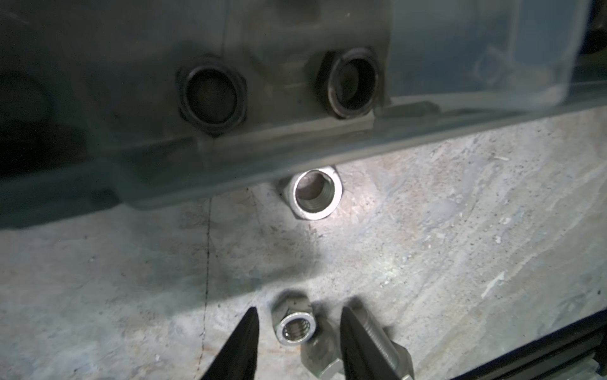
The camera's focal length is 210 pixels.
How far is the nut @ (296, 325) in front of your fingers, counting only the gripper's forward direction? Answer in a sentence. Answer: In the gripper's forward direction, the gap from the tips to the nut @ (296, 325) measures 0.4 in.
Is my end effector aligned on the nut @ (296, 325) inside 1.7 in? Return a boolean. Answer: true
